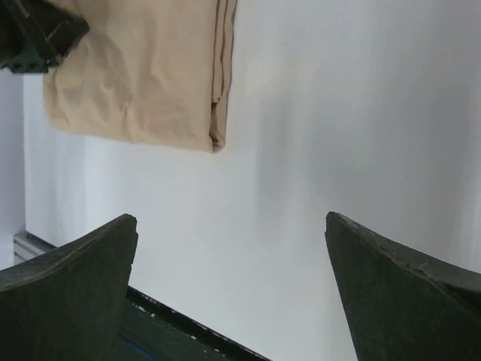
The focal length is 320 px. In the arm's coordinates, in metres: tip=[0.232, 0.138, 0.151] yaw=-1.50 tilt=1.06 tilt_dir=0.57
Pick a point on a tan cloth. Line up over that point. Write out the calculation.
Tan cloth: pixel (137, 88)
Spot straight below the gripper: (345, 201)
Gap right in the picture ~ -0.205 m
Gap up in the picture ~ 0.115 m
Picture right, in the arm's axes = (cos(yaw), sin(yaw)) = (cos(-1.50), sin(-1.50)) = (0.071, -0.997)
Picture up, in the arm's axes = (-sin(yaw), cos(yaw)) = (0.997, 0.071)
Move = gap right * picture right + gap up * picture up = -0.205 * (0.071, -0.997) + 0.115 * (0.997, 0.071) = (0.100, 0.213) m
Target = tip + move = (0.232, 0.138) + (0.100, 0.213) = (0.332, 0.351) m
Length of the move = sqrt(0.100**2 + 0.213**2) = 0.235 m
Lined up before moving (within 0.02 m)? 0.235 >= 0.02, so no
